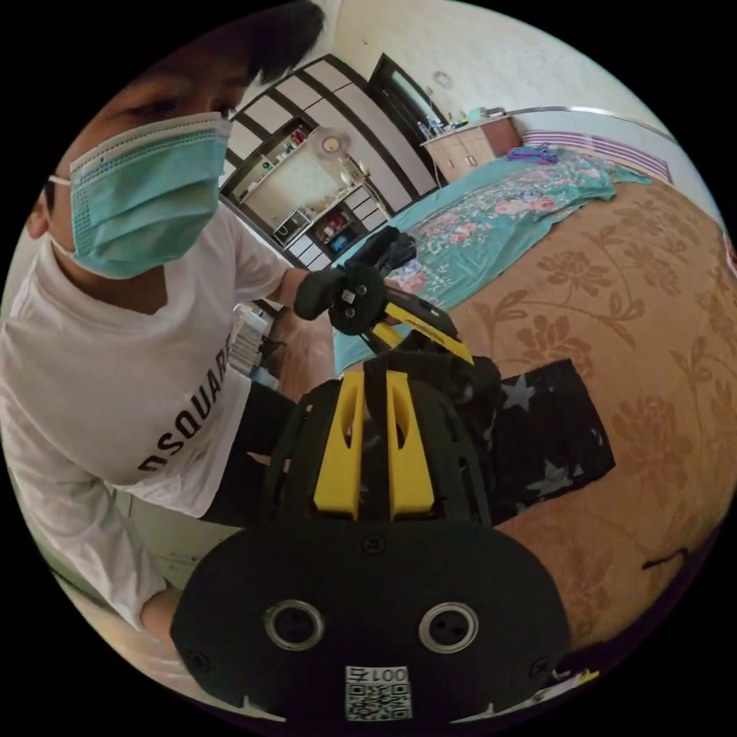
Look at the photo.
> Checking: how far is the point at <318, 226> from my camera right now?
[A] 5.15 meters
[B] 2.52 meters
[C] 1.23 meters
[B] 2.52 meters
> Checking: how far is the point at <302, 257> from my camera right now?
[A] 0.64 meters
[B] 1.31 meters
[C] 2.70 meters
[C] 2.70 meters
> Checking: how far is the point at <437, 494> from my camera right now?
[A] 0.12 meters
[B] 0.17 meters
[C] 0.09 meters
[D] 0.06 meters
[D] 0.06 meters
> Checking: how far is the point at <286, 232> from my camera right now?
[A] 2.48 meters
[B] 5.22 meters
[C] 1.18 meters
[A] 2.48 meters
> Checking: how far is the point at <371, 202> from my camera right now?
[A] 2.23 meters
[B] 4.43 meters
[A] 2.23 meters
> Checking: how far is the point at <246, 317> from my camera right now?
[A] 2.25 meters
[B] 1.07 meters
[A] 2.25 meters
